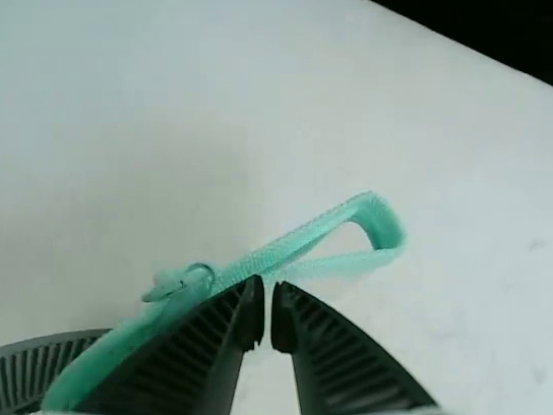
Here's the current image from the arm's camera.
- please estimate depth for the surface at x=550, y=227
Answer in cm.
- 37.3 centimetres
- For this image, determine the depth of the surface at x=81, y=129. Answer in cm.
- 40.1 centimetres
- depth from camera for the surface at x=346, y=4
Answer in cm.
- 45.1 centimetres
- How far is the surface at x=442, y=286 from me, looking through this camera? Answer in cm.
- 35.5 centimetres
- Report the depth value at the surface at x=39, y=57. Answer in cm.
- 42.6 centimetres
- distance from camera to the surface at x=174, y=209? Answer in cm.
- 37.5 centimetres
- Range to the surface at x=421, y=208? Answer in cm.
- 37.8 centimetres
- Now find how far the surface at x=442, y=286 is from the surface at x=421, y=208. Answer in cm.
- 6.6 centimetres
